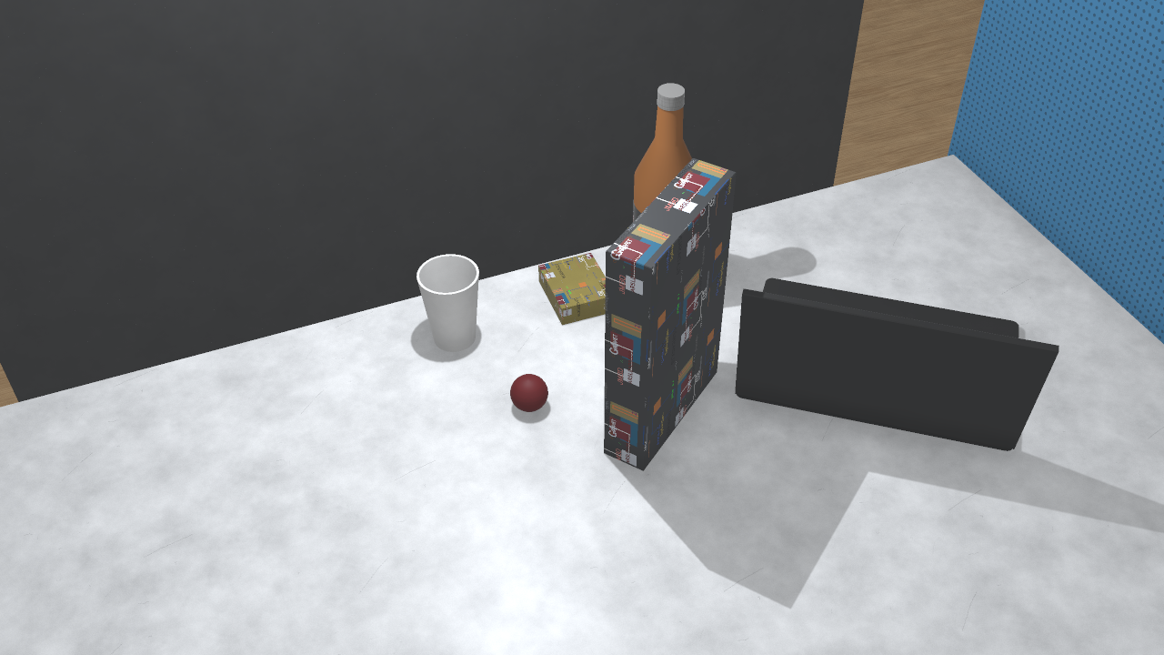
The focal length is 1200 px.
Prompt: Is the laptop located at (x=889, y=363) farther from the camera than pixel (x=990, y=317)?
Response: No.

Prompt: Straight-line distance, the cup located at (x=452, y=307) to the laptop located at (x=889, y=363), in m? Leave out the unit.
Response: 0.50

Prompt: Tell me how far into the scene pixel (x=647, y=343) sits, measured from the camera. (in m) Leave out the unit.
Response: 1.19

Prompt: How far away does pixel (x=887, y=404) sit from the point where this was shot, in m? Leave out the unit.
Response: 1.33

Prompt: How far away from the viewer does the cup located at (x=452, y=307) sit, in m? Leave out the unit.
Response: 1.40

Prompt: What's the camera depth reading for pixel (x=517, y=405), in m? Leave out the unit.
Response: 1.36

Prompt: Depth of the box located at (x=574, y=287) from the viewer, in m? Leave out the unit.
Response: 1.50

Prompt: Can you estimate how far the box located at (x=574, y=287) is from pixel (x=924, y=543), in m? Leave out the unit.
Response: 0.52

